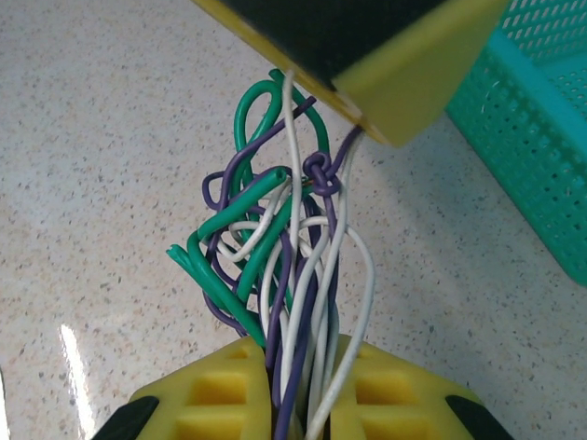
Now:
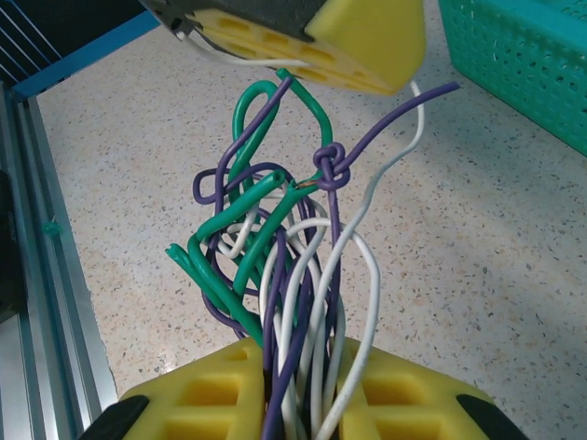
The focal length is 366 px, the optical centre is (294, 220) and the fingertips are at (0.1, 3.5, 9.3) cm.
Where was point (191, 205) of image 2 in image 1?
[136, 184]
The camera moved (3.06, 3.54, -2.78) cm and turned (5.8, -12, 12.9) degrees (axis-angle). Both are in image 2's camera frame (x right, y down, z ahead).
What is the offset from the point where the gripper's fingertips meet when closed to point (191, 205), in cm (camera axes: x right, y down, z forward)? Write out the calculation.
In image 1: (136, 184)
Lens distortion: small
Without the rotation = (136, 184) rotated by (-5.8, 12, -12.9) degrees = (220, 248)
Disparity in y = 248 − 205 = 43 px
Pixels from centre = 248 − 220 = 28 px
Depth = (focal length × move down − pixels from centre × move ahead) / disparity = (366 × 3.54 − 28 × (-2.78)) / 43 = (1295.64 − (-77.84)) / 43 = 1373.48 / 43 = 31.9 cm
Right of the camera = (x − centre x) × depth / focal length = (191 − 294) × 31.9 / 366 = -9.0 cm
Down from the camera = (y − centre y) × depth / focal length = (205 − 220) × 31.9 / 366 = -1.3 cm
Offset = (right, down, depth) − fingertips = (-9.0, -1.3, 31.9) − (0.1, 3.5, 9.3) = (-9.1, -4.8, 22.6) cm
Between the fingers? no
